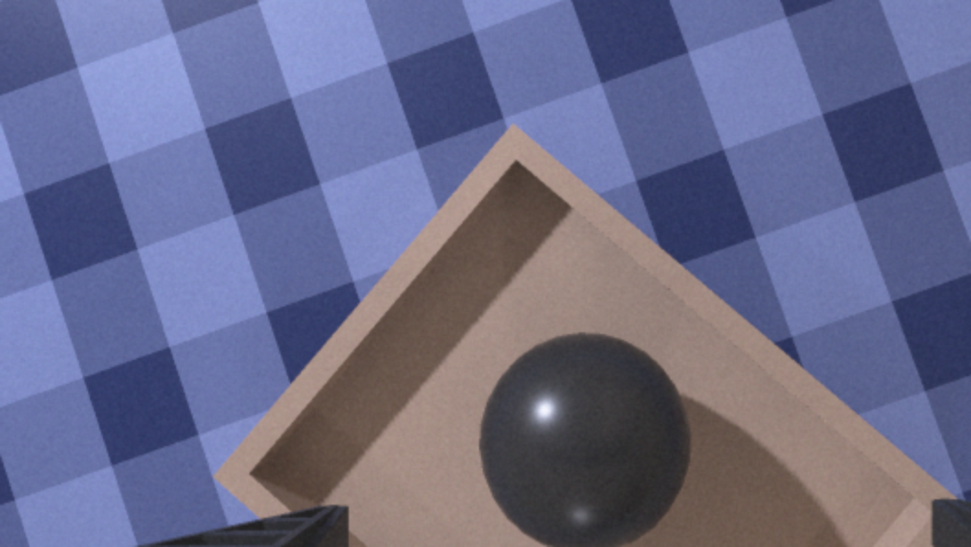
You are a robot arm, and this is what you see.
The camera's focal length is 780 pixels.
The gap from the gripper tips to the tray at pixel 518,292 is around 10.0 centimetres.
The gap from the gripper tips to the ball is around 3.6 centimetres.
The gap from the gripper tips to the spot at pixel 180,57 is around 19.4 centimetres.
The gap from the gripper tips to the spot at pixel 922,465 is around 12.6 centimetres.
